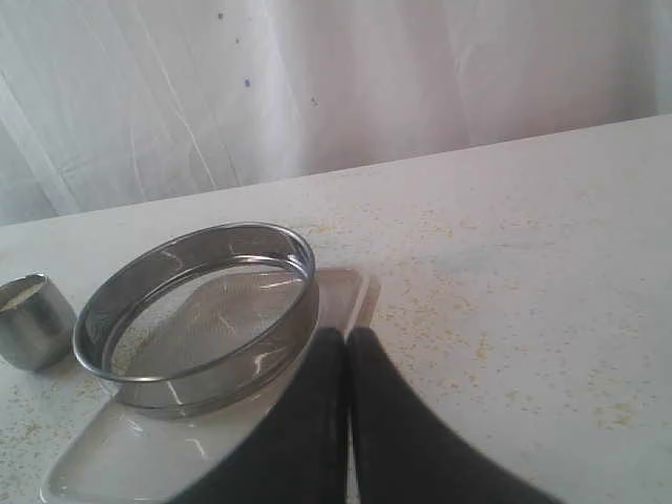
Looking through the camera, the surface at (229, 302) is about 20.2 inches away.
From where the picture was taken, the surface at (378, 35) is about 29.7 inches away.
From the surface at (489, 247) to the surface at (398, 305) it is 4.4 inches.
